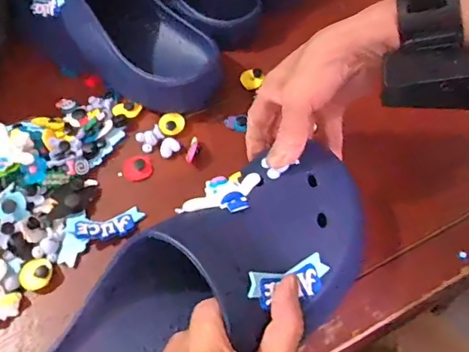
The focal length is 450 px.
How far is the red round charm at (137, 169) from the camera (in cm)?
40.8
